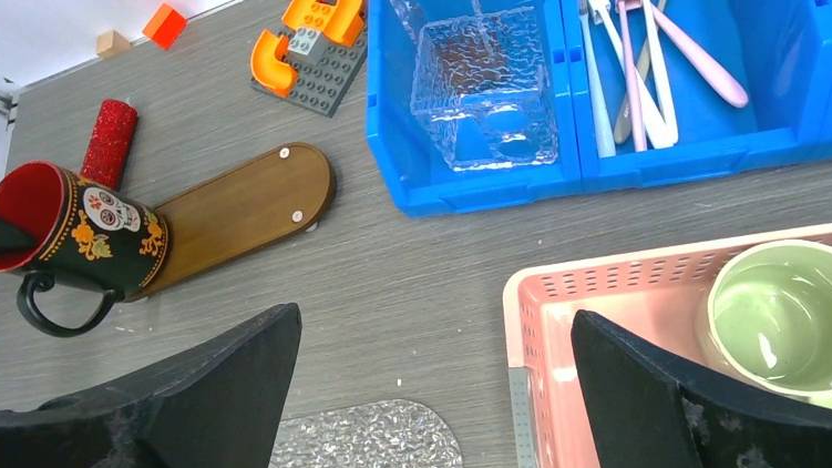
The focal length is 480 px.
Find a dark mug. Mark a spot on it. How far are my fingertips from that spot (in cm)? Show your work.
Where the fingertips would meet: at (431, 322), depth ≈ 14.9 cm
Dark mug: at (98, 232), depth ≈ 43.5 cm
Forward = object depth - fingertip depth = 43.5 - 14.9 = 28.6 cm
Right of the fingertips ≈ -31.2 cm
Down from the fingertips ≈ -4.9 cm
Distance = sqrt(forward^2 + right^2 + down^2) = sqrt(28.6^2 + (-31.2)^2 + (-4.9)^2) = 42.6 cm
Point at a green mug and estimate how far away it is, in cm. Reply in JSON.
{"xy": [795, 322], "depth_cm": 33.1}
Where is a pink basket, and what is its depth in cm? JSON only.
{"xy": [643, 287], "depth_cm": 36.5}
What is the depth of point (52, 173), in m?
0.439
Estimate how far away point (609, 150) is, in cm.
40.2
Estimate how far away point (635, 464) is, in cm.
10.3
